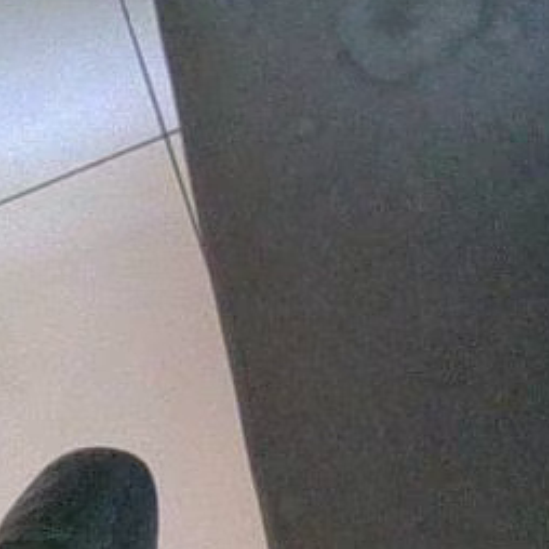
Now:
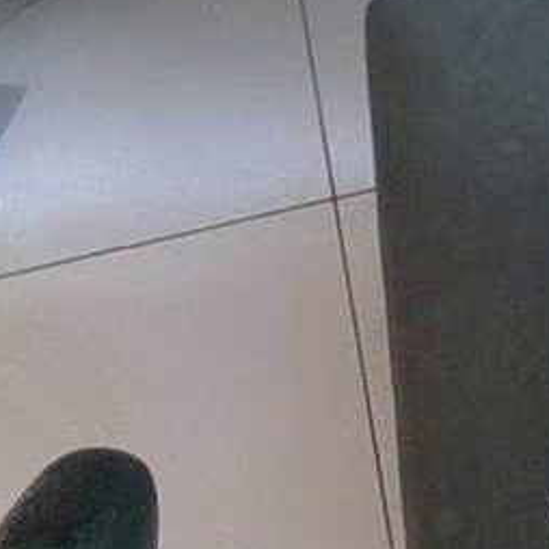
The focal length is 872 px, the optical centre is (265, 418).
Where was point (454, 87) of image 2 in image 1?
[244, 67]
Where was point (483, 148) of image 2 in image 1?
[279, 131]
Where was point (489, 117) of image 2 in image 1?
[281, 97]
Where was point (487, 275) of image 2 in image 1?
[299, 264]
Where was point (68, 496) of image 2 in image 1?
on the gripper
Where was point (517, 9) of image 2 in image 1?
out of view
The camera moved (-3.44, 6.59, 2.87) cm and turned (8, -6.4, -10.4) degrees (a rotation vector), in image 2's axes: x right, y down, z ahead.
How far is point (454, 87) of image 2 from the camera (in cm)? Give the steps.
Same point in image 1: (244, 67)
Lens distortion: small
Without the rotation = (244, 67) rotated by (-8, 6.4, 10.4) degrees = (391, 210)
Disparity in y = 210 - 87 = 123 px
Pixels from centre = 210 - 418 = -208 px
Depth = (focal length × move down - pixels from centre × move ahead) / disparity = (872 × 6.59 - (-208) × 2.87) / 123 = (5746.48 - (-596.96)) / 123 = 6343.44 / 123 = 51.6 cm
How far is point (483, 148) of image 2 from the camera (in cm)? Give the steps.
Same point in image 1: (279, 131)
Lens distortion: small
Without the rotation = (279, 131) rotated by (-8, 6.4, 10.4) degrees = (414, 274)
Disparity in y = 274 - 148 = 126 px
Pixels from centre = 274 - 418 = -144 px
Depth = (focal length × move down - pixels from centre × move ahead) / disparity = (872 × 6.59 - (-144) × 2.87) / 126 = (5746.48 - (-413.28)) / 126 = 6159.76 / 126 = 48.9 cm
